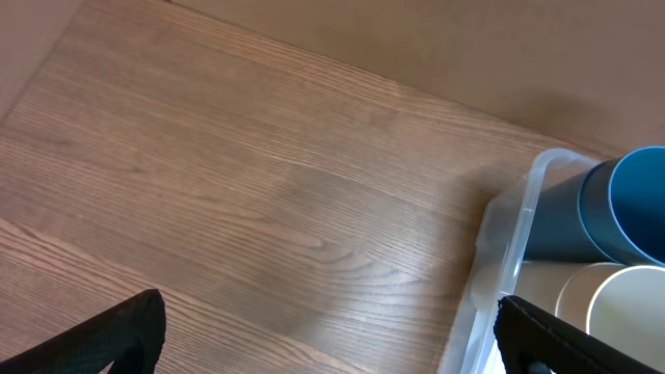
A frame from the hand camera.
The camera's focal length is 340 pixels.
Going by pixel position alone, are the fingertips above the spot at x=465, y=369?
Yes.
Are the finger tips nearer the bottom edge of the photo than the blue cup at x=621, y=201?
Yes.
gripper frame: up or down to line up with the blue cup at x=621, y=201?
It's down in the gripper's frame.
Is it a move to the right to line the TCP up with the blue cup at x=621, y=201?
yes
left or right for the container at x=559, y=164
Should be right.
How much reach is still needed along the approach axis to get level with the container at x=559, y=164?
I'd say 24 cm.
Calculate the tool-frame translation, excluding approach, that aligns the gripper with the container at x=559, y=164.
Shift 22 cm right and 5 cm down.
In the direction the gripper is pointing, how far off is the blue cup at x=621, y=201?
About 20 cm.
